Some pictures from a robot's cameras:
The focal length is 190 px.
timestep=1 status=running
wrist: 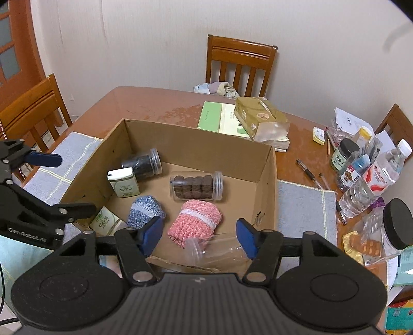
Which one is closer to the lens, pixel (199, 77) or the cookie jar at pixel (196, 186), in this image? the cookie jar at pixel (196, 186)
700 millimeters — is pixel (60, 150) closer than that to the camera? yes
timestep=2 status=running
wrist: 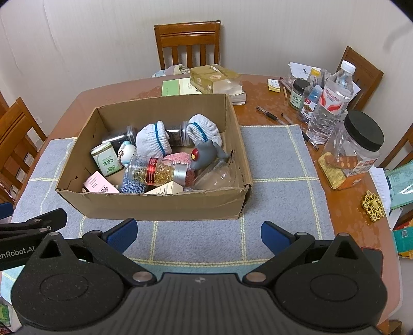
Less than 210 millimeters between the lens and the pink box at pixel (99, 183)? no
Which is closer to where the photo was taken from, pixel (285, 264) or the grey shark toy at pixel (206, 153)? pixel (285, 264)
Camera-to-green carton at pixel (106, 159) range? roughly 356 millimeters
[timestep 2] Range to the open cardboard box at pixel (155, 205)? roughly 256 millimeters
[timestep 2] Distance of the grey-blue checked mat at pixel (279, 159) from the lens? roughly 387 millimeters
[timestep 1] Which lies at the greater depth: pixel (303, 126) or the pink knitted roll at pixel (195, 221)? pixel (303, 126)
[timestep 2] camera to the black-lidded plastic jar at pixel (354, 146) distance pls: roughly 257 millimeters
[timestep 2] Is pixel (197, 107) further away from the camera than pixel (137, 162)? yes
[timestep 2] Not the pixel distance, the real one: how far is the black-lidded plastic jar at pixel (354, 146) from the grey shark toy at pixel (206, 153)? roughly 270 millimeters
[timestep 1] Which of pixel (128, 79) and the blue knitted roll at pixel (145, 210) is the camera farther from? pixel (128, 79)
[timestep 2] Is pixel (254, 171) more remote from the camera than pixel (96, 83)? no
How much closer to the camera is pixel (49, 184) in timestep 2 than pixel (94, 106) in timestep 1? 202 millimeters
